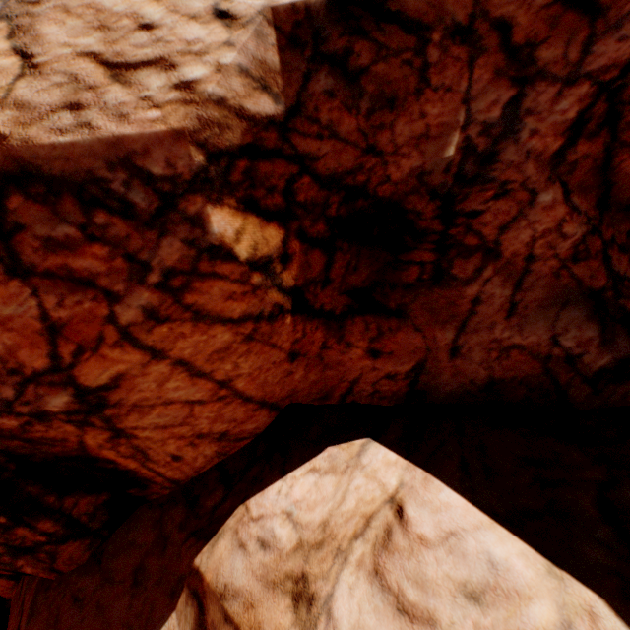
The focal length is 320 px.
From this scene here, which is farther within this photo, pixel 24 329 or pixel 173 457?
pixel 173 457

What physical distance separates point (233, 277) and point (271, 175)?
131cm

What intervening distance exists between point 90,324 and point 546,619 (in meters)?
4.88

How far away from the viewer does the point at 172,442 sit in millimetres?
4340

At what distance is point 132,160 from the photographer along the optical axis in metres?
3.18

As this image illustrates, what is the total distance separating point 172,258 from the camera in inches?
132

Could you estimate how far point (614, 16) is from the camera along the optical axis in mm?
3840

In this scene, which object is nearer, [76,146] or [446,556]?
[446,556]

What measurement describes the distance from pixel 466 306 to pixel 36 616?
763 centimetres

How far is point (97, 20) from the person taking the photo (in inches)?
146

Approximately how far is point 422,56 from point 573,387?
473 cm

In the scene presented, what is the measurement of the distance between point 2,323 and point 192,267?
208 centimetres

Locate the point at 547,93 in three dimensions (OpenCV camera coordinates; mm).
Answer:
(2919, -2783, 3949)

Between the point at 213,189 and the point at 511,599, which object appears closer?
the point at 511,599

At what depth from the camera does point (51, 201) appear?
3164mm

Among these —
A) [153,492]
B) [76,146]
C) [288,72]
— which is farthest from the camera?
[153,492]

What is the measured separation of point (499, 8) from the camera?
13.0 feet

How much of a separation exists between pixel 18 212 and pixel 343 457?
4.46 metres

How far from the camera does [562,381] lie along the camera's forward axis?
4.23 metres

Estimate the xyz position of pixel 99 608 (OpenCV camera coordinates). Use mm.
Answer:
(-2931, 4005, 4293)

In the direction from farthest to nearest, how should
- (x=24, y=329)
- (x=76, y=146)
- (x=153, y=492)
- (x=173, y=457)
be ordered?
(x=153, y=492), (x=173, y=457), (x=24, y=329), (x=76, y=146)

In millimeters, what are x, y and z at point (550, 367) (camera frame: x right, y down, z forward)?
(3172, 709, 4238)

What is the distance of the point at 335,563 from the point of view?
317cm
